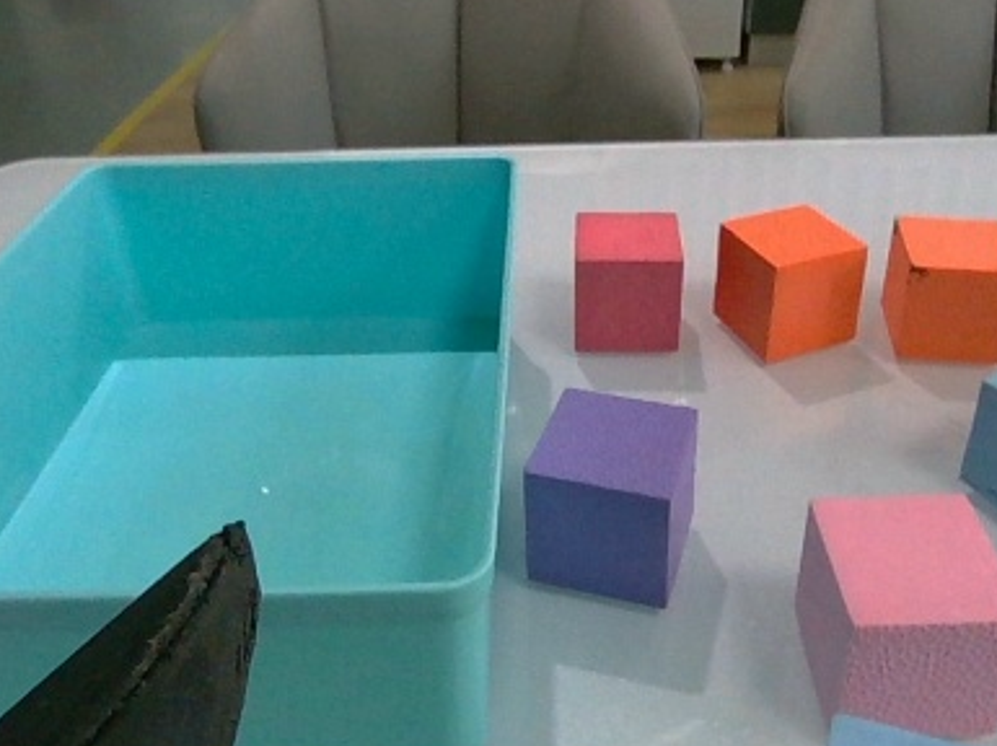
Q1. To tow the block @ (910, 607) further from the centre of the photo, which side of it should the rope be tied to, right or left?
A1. right

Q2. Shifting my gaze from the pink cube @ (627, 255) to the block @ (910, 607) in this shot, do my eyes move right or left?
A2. right

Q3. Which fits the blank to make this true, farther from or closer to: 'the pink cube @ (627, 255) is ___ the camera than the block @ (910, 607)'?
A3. farther from

